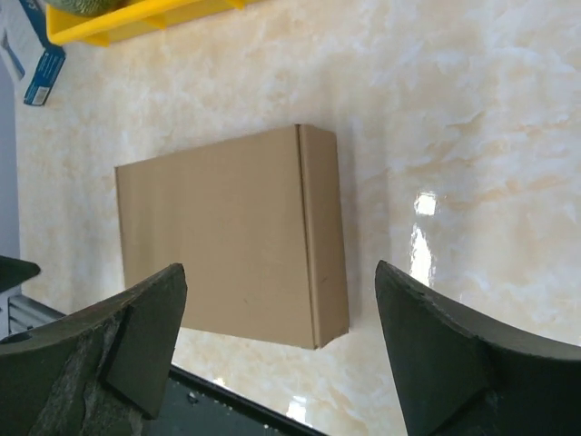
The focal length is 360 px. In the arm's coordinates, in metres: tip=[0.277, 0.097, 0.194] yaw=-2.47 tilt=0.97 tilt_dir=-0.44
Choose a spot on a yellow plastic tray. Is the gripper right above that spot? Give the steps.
Yellow plastic tray: pixel (140, 17)
Where the gripper would land: (400, 238)
Offset right in the image ≈ -0.274 m
Offset up in the image ≈ 0.234 m
Image right, in the arm's axes = (cos(yaw), sin(yaw)) = (cos(-2.47), sin(-2.47)) = (-0.783, -0.622)
Image up, in the arm's axes = (-sin(yaw), cos(yaw)) = (0.622, -0.783)
Move = offset right · image right + offset up · image up = -0.274 · (-0.783, -0.622) + 0.234 · (0.622, -0.783) = (0.360, -0.013) m
Target = tip + move = (0.277, 0.097) + (0.360, -0.013) = (0.637, 0.084) m
Distance to move = √(0.360² + (-0.013)²) = 0.360 m
Lined up (within 0.02 m)? 0.360 ≥ 0.02, so no
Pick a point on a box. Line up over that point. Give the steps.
Box: pixel (245, 209)
Where the gripper would land: (400, 238)
Offset right in the image ≈ -0.119 m
Offset up in the image ≈ 0.023 m
Image right, in the arm's axes = (cos(yaw), sin(yaw)) = (cos(-2.47), sin(-2.47)) = (-0.783, -0.622)
Image up, in the arm's axes = (-sin(yaw), cos(yaw)) = (0.622, -0.783)
Move = offset right · image right + offset up · image up = -0.119 · (-0.783, -0.622) + 0.023 · (0.622, -0.783) = (0.107, 0.056) m
Target = tip + move = (0.277, 0.097) + (0.107, 0.056) = (0.384, 0.153) m
Distance to move = √(0.107² + 0.056²) = 0.121 m
Lined up already (within 0.02 m)? 0.121 ≥ 0.02, so no
